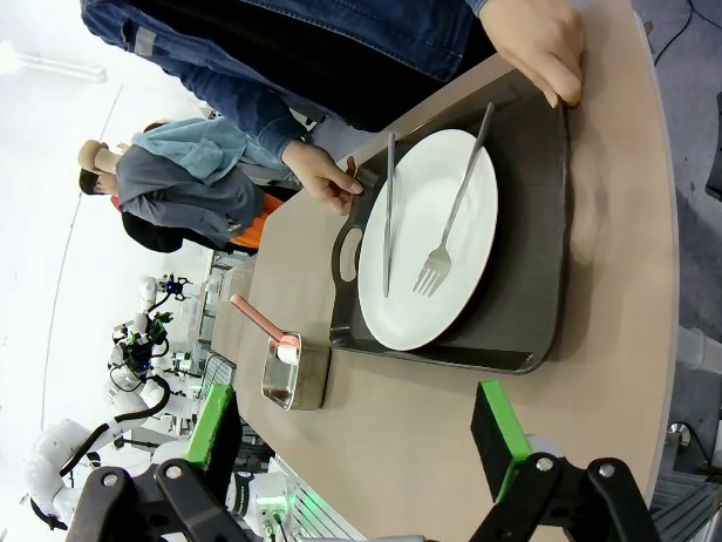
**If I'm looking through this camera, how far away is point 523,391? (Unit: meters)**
0.325 m

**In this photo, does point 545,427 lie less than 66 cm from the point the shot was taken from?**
yes

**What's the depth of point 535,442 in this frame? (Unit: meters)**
0.102 m

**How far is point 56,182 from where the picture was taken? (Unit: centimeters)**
369.5 cm

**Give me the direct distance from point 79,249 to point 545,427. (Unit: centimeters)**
457.4 cm

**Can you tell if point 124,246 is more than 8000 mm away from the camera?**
no

